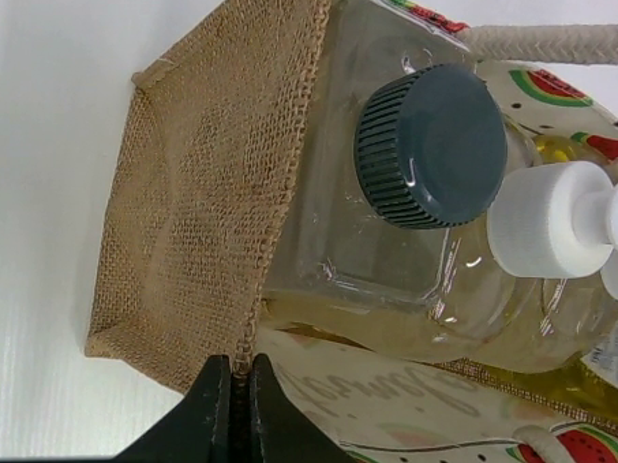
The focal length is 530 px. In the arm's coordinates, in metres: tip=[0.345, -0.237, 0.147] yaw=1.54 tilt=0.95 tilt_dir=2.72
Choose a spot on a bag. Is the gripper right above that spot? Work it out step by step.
Bag: at (202, 195)
Spot straight below the gripper: (164, 348)
Offset right in the picture ≈ 0.001 m
Offset up in the picture ≈ 0.052 m
Picture right, in the arm's axes = (cos(yaw), sin(yaw)) = (cos(1.54), sin(1.54)) = (0.031, 1.000)
Picture up, in the arm's axes = (-sin(yaw), cos(yaw)) = (-1.000, 0.031)
Move = offset right * picture right + offset up * picture up = 0.001 * (0.031, 1.000) + 0.052 * (-1.000, 0.031) = (-0.052, 0.003) m
New position = tip + move = (0.345, -0.237) + (-0.052, 0.003) = (0.293, -0.234) m
Distance to move = sqrt((-0.052)^2 + 0.003^2) = 0.052 m
Lined up (within 0.02 m)? 0.052 >= 0.02, so no
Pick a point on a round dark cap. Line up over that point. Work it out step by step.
Round dark cap: at (429, 131)
Spot straight below the gripper: (164, 348)
Offset right in the picture ≈ 0.020 m
Offset up in the picture ≈ 0.056 m
Picture right, in the arm's axes = (cos(yaw), sin(yaw)) = (cos(1.54), sin(1.54)) = (0.031, 1.000)
Picture up, in the arm's axes = (-sin(yaw), cos(yaw)) = (-1.000, 0.031)
Move = offset right * picture right + offset up * picture up = 0.020 * (0.031, 1.000) + 0.056 * (-1.000, 0.031) = (-0.055, 0.022) m
New position = tip + move = (0.345, -0.237) + (-0.055, 0.022) = (0.290, -0.215) m
Distance to move = sqrt((-0.055)^2 + 0.022^2) = 0.059 m
Lined up to begin with (within 0.02 m)? 0.059 >= 0.02, so no
